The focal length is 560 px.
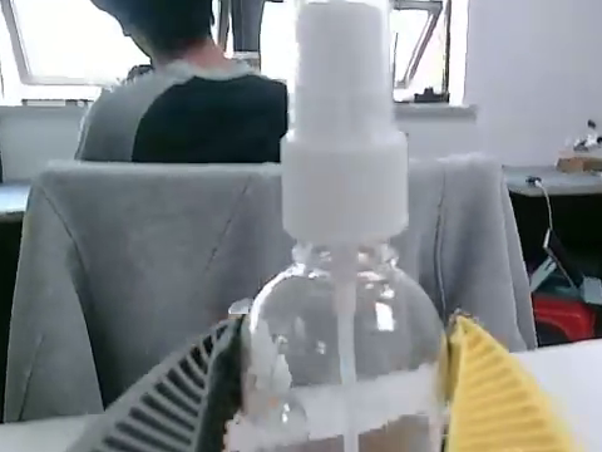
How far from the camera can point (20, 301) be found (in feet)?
1.639

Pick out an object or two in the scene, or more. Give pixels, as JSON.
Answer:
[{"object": "clear bottle", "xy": [340, 352]}]

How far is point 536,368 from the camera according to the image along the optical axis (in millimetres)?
540

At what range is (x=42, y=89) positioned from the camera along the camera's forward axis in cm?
186.5

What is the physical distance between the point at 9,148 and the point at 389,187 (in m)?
1.933

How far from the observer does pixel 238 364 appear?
0.115 m

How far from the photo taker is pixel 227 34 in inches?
84.42

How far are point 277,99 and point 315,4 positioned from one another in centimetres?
77.1

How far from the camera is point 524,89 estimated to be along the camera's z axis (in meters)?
2.550

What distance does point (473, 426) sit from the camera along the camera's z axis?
0.090 metres

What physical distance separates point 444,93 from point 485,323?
2.115m

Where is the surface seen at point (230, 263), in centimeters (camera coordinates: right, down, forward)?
(-6.4, 3.3, 51.4)

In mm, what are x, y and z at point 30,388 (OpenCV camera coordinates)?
(-231, 139, 492)

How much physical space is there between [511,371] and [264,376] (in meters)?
0.045

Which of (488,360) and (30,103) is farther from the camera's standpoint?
(30,103)

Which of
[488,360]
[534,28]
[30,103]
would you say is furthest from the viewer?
[534,28]

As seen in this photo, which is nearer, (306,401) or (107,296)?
(306,401)

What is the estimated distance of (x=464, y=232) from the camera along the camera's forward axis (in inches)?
23.71
